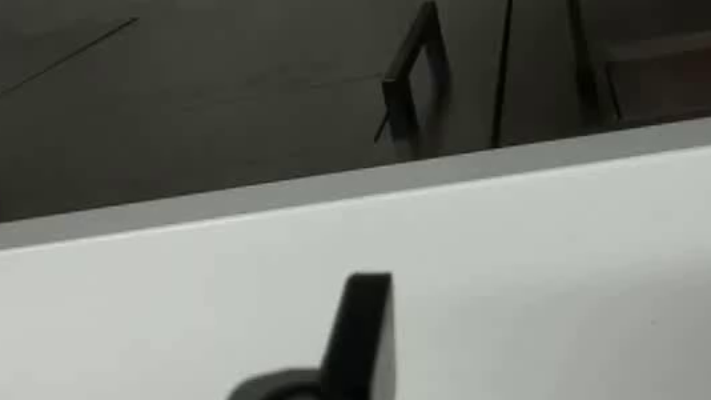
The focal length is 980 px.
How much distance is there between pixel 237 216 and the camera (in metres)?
0.45

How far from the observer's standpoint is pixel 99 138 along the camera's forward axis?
639 mm

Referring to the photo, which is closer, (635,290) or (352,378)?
(352,378)

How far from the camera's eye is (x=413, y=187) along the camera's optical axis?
436 millimetres

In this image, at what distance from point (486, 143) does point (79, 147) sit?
0.27m

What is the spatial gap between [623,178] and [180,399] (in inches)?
9.50

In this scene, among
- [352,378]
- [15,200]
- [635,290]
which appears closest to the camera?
[352,378]

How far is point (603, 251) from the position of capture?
0.43 meters

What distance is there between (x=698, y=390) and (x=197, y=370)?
0.24 meters

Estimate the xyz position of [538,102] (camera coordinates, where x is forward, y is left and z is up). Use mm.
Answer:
(541, -103, 55)

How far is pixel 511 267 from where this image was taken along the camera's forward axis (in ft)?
1.44

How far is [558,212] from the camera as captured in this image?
0.43 metres

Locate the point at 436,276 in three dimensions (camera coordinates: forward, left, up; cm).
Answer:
(44.7, -3.7, -3.5)

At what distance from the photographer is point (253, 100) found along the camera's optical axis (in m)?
0.65

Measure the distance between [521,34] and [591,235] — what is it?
0.28 metres

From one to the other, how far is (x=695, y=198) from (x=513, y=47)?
26.5 centimetres

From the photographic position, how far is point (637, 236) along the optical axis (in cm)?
42.5

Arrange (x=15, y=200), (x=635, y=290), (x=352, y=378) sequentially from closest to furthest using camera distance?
1. (x=352, y=378)
2. (x=635, y=290)
3. (x=15, y=200)

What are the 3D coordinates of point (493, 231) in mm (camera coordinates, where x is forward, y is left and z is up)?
(434, -62, -14)

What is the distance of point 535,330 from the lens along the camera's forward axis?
0.45 m

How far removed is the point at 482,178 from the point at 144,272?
16.4 centimetres

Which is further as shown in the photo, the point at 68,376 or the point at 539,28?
the point at 539,28

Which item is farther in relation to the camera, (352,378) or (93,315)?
(93,315)
